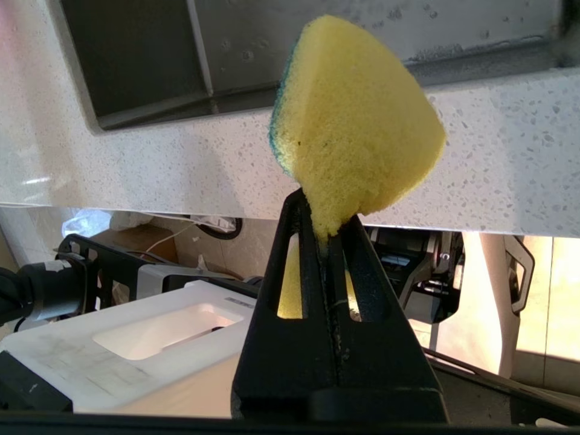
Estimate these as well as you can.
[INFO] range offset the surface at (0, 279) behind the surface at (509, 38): 11 centimeters.
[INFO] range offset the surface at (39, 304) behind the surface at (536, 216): 29 centimeters.
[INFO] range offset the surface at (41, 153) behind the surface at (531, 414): 24 centimeters.
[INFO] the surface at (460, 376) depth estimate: 34 centimeters.
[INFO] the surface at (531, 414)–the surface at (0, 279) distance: 62 centimeters.
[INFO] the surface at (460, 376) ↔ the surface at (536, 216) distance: 16 centimeters.
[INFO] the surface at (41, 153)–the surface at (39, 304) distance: 22 centimeters.
